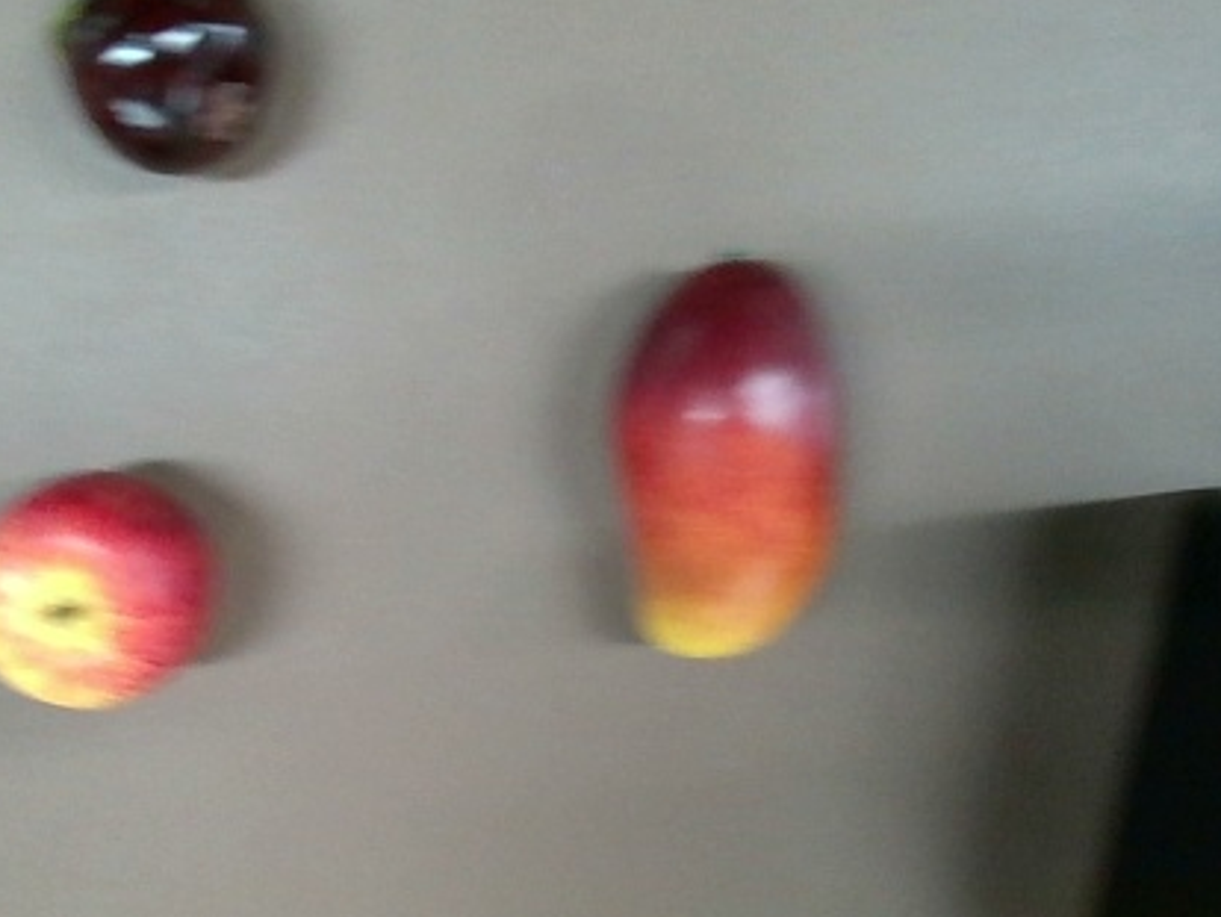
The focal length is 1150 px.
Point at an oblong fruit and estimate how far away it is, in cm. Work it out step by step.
Location: (726, 426)
Opposite edges: (726, 260), (726, 656)
Size in the image = 656 − 260 = 396 px
Actual size ≈ 11.9 cm
Depth = focal length × actual size ÷ size in the image = 1150 × 11.9 ÷ 396 = 34.6 cm
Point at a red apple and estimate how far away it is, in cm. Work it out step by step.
Location: (84, 588)
Opposite edges: (37, 490), (139, 693)
Size in the image = √((139 − 37)² + (693 − 490)²) = 227 px
Actual size ≈ 6.8 cm
Depth = focal length × actual size ÷ size in the image = 1150 × 6.8 ÷ 227 = 34.4 cm
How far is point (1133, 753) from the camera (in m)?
0.397
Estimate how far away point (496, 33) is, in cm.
35.3
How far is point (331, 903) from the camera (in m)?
0.429
